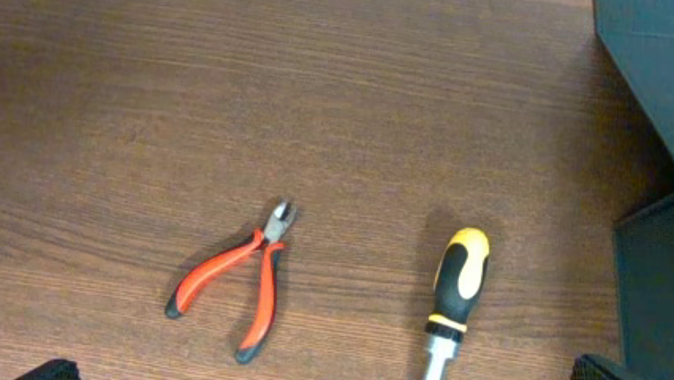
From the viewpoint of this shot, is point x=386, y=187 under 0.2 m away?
no
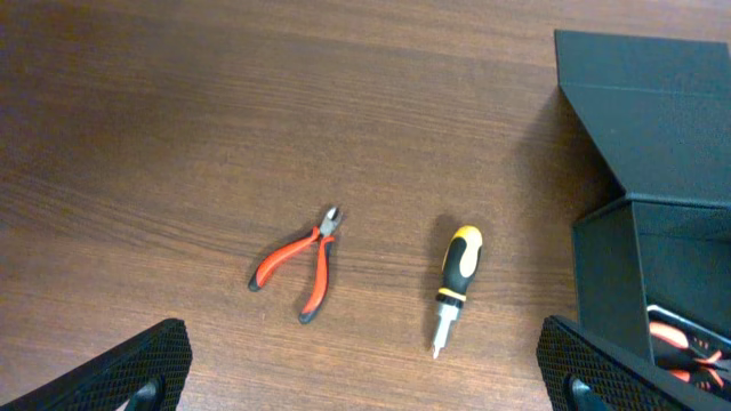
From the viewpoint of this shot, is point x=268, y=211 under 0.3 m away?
no
